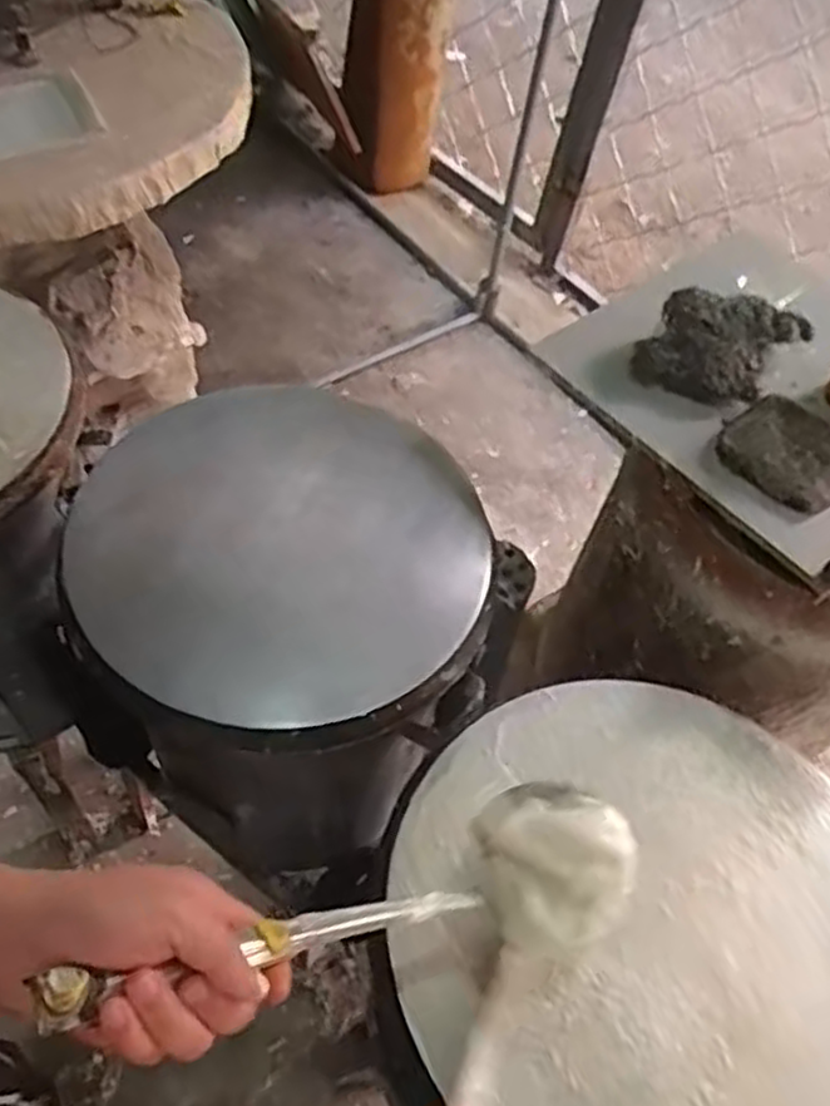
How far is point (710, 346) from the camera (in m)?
0.80
